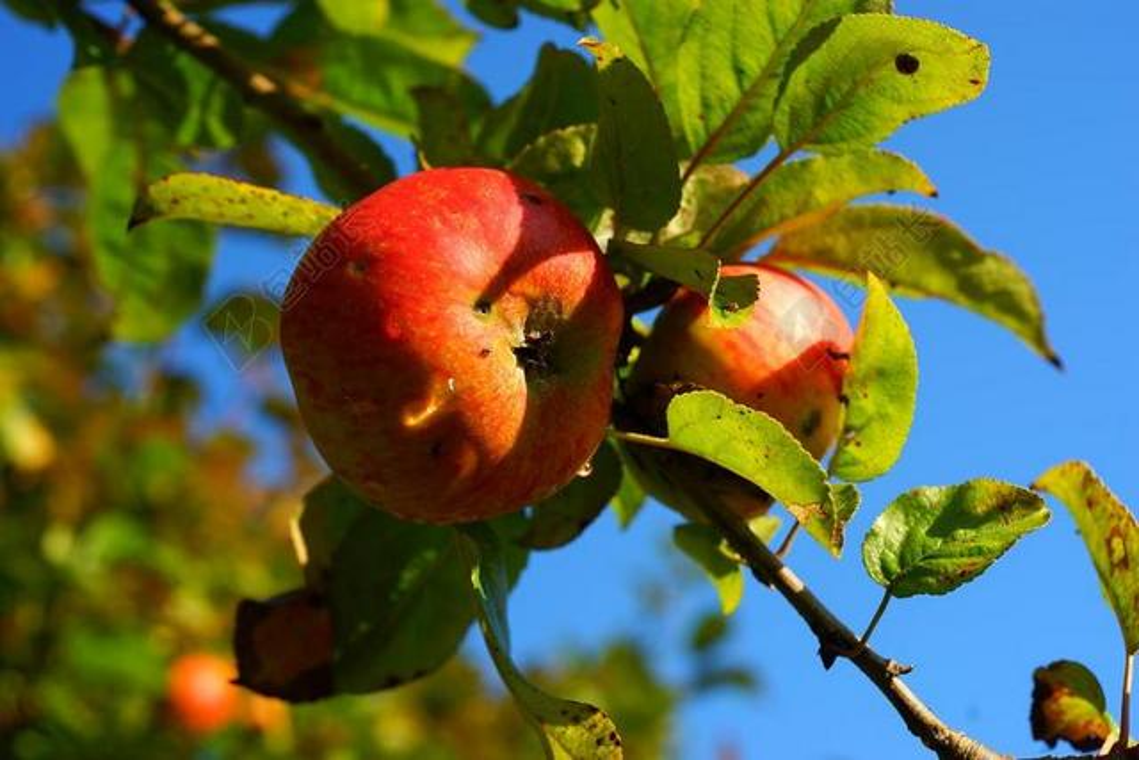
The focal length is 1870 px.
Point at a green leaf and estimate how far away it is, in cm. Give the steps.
Position in the image: (920, 266)
Endpoints: (782, 237), (1038, 305)
Span in pixels = √((1038 − 782)² + (305 − 237)²) = 265 px
Actual span ≈ 6.1 cm
Distance = focal length × actual span ÷ span in pixels = 1870 × 6.1 ÷ 265 = 43.0 cm
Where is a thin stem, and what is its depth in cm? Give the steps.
Position in the image: (746, 194)
Endpoints: (696, 246), (792, 146)
Span in pixels = √((792 − 696)² + (246 − 146)²) = 139 px
Actual span ≈ 2.9 cm
Distance = focal length × actual span ÷ span in pixels = 1870 × 2.9 ÷ 139 = 39.0 cm
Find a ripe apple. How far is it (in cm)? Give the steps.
Position in the image: (452, 346)
Endpoints: (445, 520), (463, 168)
Span in pixels = √((463 − 445)² + (520 − 168)²) = 352 px
Actual span ≈ 6.5 cm
Distance = focal length × actual span ÷ span in pixels = 1870 × 6.5 ÷ 352 = 34.5 cm
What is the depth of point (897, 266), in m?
0.429
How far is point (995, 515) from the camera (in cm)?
36.0
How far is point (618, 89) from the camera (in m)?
0.365
